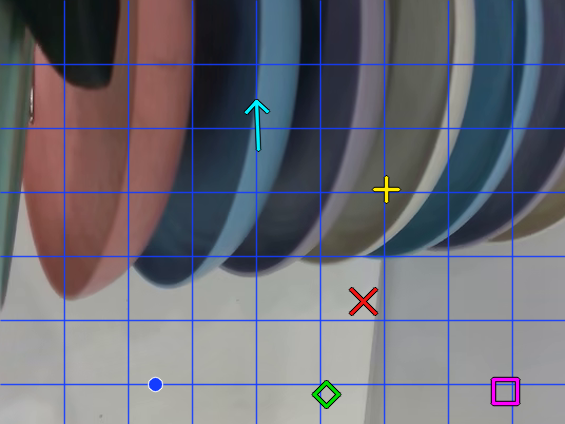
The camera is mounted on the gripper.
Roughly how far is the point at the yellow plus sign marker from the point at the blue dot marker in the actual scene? 24.8 cm.
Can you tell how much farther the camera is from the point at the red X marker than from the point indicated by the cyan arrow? 29.6 cm.
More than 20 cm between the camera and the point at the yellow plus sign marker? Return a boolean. True
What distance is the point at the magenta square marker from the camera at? 51.6 cm.
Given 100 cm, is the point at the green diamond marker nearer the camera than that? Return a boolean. True
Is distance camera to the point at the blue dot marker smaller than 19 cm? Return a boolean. False
